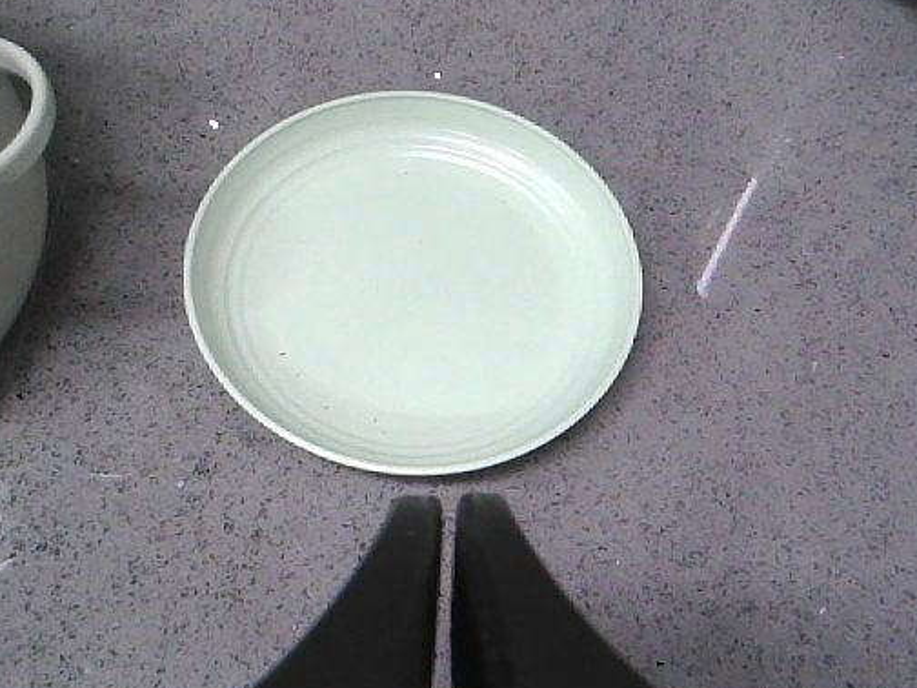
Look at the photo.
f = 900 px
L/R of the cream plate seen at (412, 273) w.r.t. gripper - left
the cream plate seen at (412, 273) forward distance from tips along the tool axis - 11.6 in
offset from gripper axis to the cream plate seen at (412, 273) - left 0.6 in, then down 1.9 in
